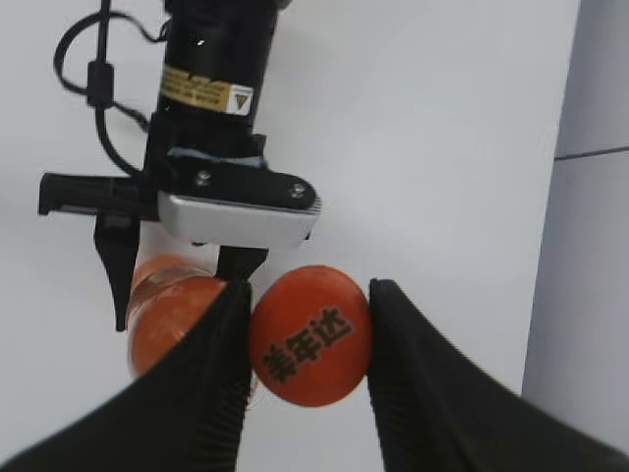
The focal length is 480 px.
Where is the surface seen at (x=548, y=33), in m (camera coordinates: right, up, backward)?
(0.255, 0.202, -0.534)

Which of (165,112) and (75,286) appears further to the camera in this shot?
(75,286)

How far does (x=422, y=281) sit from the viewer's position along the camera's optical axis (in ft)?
1.52

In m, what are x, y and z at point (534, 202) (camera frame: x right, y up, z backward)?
(0.231, 0.017, -0.516)

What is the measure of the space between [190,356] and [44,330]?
326mm

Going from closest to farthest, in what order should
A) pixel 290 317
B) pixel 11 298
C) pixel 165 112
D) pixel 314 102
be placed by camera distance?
pixel 290 317, pixel 165 112, pixel 11 298, pixel 314 102

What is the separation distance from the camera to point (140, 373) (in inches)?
7.70

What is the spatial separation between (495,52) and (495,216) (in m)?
0.17

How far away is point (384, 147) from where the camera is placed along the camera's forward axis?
45.7cm

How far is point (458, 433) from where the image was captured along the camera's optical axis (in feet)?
0.20

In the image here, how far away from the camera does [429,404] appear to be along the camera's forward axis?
7.0 cm

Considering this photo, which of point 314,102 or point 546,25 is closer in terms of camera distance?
point 314,102

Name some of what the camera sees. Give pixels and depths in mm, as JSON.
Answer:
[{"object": "orange cap", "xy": [310, 335], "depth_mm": 106}, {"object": "bottle", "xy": [168, 315], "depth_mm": 200}]

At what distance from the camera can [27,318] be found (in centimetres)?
34.9

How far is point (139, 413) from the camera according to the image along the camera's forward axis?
0.07 m

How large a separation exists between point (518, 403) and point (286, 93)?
384mm

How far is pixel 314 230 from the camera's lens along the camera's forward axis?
0.43 m

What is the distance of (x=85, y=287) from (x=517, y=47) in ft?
1.56
